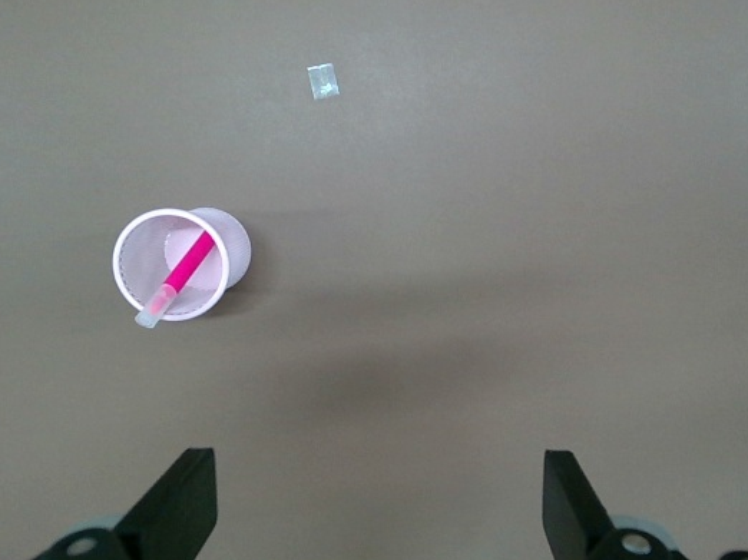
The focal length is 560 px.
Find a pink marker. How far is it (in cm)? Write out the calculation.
Pixel: (156, 307)
Edge pixels: (142, 326), (210, 235)
Apparent size = sqrt((210 - 142)^2 + (326 - 235)^2) = 114 px
True size: about 9.3 cm
Distance from the camera = focal length * true size / apparent size = 560 * 9.3 / 114 = 45.7 cm
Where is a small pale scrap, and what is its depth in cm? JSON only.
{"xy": [324, 88], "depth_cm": 52.2}
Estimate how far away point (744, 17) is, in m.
0.540
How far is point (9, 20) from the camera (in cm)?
49.4
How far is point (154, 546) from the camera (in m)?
0.116
